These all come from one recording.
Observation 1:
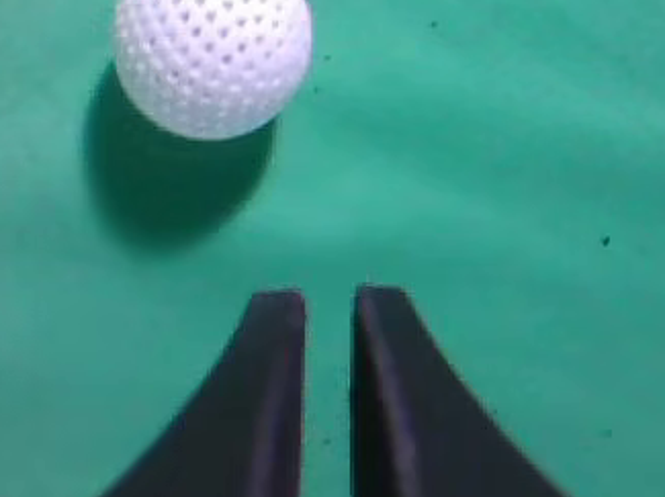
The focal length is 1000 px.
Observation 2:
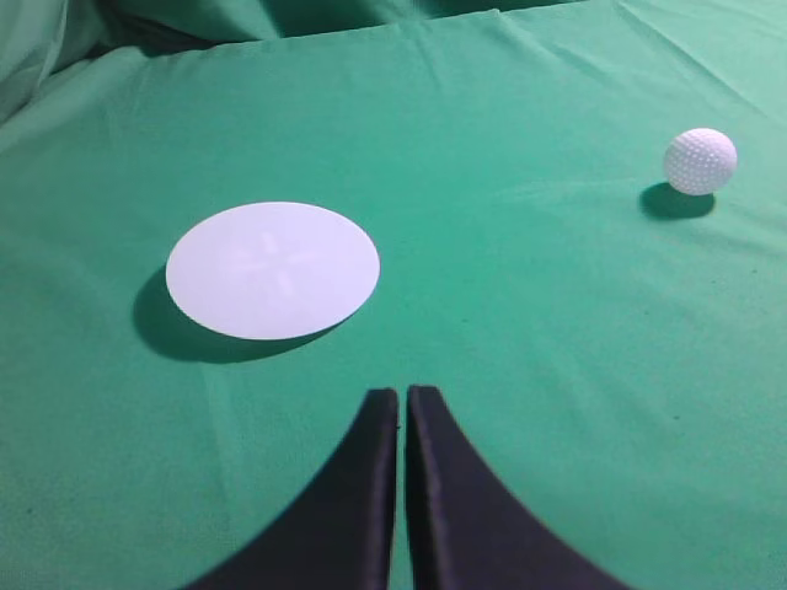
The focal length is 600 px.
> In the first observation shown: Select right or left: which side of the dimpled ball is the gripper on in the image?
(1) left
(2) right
2
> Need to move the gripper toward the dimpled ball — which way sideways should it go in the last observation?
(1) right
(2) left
1
